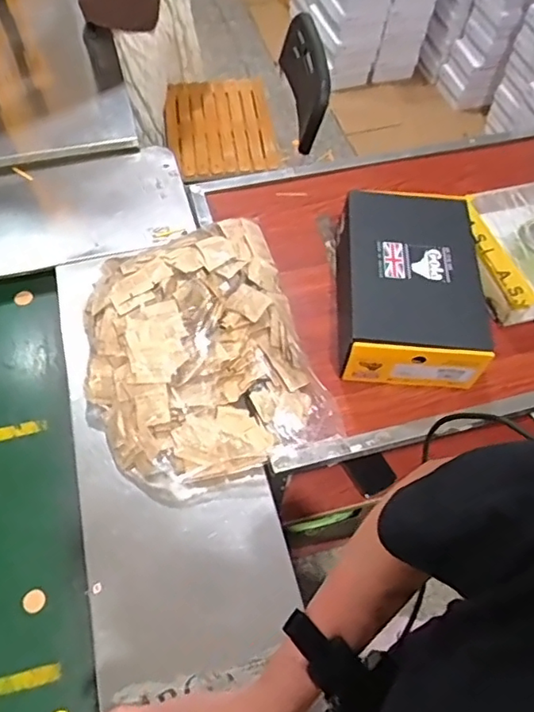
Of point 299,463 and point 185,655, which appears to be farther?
point 299,463

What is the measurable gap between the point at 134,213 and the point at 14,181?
28.4cm

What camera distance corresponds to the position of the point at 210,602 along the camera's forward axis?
76.7 cm

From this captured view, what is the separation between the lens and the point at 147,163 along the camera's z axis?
1.199 meters

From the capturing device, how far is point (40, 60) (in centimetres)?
207.7

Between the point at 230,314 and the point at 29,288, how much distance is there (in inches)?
16.89

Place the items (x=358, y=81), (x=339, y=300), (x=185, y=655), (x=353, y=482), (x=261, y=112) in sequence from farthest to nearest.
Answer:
(x=358, y=81) > (x=261, y=112) > (x=353, y=482) > (x=339, y=300) > (x=185, y=655)

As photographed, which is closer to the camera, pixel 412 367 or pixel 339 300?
pixel 412 367

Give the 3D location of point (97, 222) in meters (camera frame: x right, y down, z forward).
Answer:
(-0.345, -0.272, 1.147)

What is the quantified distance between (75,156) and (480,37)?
1.551 metres

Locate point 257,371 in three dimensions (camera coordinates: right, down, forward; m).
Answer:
(-0.015, 0.023, 0.887)

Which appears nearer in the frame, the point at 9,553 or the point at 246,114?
the point at 9,553

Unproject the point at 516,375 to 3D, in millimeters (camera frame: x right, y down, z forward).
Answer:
(414, 31, 966)

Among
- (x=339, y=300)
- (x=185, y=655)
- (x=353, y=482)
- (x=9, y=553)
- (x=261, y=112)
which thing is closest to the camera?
(x=185, y=655)

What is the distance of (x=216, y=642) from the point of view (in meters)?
0.740

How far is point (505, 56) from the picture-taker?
6.324 feet

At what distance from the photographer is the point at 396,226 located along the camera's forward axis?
90.9 centimetres

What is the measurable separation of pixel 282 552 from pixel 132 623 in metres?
0.217

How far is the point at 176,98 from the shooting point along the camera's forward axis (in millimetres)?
1564

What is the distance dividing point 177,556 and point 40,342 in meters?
0.465

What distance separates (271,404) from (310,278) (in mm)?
291

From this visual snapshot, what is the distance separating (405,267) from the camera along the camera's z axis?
89.2cm

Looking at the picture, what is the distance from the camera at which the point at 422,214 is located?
93.2cm
